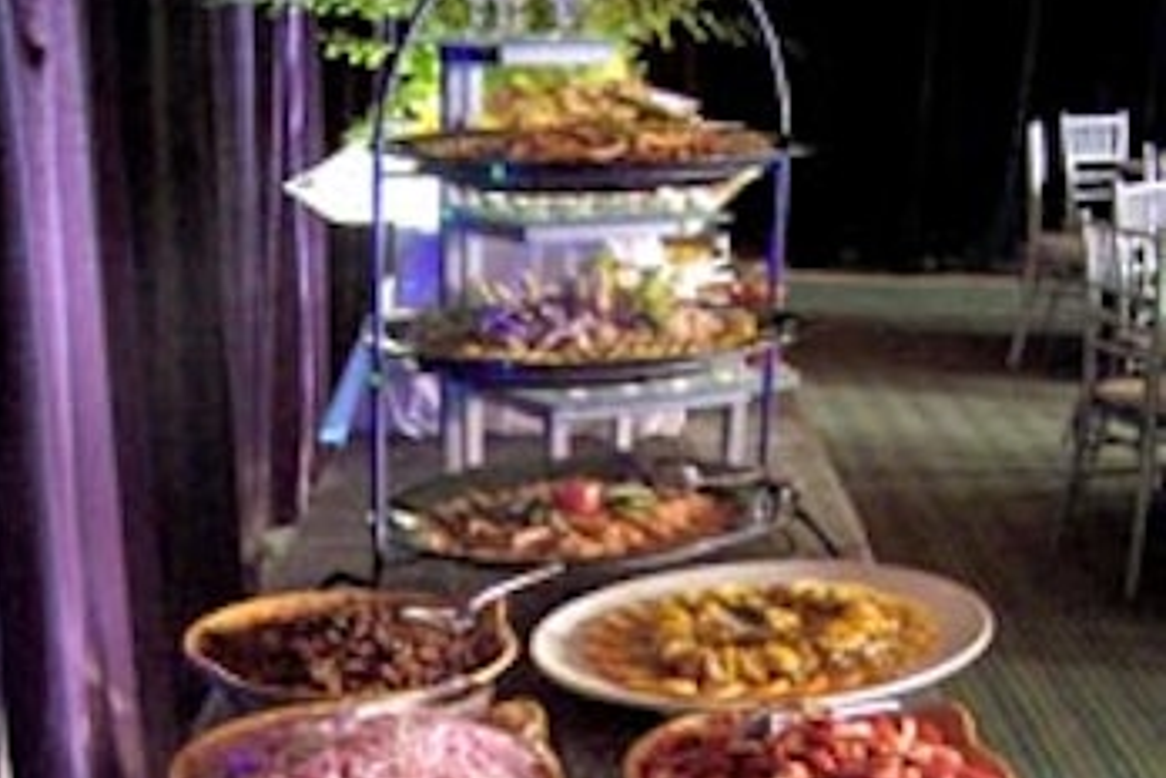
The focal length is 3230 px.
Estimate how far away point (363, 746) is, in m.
2.238
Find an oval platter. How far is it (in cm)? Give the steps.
Location: (748, 581)
Opposite edges: (531, 645), (993, 622)
Span in the image = sqrt((993 - 531)^2 + (645 - 622)^2) = 463 px
True span: about 38.6 cm
Depth = focal length * true span / span in the image = 3230 * 38.6 / 463 = 269.3 cm
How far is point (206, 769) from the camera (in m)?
2.286
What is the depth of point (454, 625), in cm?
259.5
